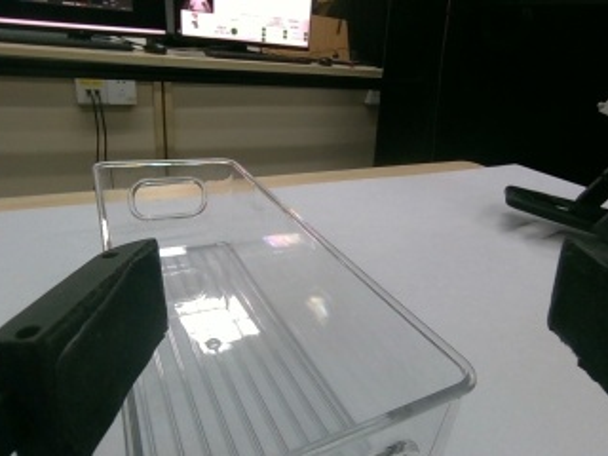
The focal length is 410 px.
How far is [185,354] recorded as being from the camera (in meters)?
0.234

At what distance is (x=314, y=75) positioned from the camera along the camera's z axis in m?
1.294

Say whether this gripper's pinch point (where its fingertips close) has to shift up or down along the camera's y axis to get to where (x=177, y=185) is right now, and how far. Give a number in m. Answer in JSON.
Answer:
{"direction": "up", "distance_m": 0.040}

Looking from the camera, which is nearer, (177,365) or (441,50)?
(177,365)

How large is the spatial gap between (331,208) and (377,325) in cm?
28.9

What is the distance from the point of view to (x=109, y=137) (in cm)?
139.2

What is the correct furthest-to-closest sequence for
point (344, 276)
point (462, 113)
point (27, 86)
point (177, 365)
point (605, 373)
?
1. point (462, 113)
2. point (27, 86)
3. point (177, 365)
4. point (344, 276)
5. point (605, 373)

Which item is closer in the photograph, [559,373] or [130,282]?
[130,282]

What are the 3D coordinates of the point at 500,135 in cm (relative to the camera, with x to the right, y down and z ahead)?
(72.3, -33.9, 148.7)

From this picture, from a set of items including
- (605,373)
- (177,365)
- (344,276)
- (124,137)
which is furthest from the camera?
(124,137)

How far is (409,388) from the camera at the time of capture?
0.513ft

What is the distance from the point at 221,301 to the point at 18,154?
1314mm

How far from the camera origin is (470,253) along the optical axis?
1.243ft

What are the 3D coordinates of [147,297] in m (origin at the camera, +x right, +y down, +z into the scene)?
(-0.032, 0.014, 0.085)

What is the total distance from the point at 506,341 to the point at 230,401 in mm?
180

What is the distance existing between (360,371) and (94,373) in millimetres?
146

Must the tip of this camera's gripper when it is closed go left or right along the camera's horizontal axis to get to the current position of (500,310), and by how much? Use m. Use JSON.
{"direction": "right", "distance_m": 0.131}

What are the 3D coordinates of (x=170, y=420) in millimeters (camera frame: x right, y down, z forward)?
(-63, 90, 194)

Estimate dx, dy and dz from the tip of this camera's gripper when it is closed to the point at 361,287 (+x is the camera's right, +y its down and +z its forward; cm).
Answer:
(1.2, 1.8, 6.4)

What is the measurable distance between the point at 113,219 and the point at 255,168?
1.471 metres

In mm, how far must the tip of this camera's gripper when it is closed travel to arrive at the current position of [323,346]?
126

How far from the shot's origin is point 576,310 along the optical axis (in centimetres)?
8.1

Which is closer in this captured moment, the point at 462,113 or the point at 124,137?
the point at 124,137

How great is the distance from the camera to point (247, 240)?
0.310 metres

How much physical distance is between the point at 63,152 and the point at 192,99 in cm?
46.4

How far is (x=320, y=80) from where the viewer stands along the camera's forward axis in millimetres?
1310

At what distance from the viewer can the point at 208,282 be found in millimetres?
300
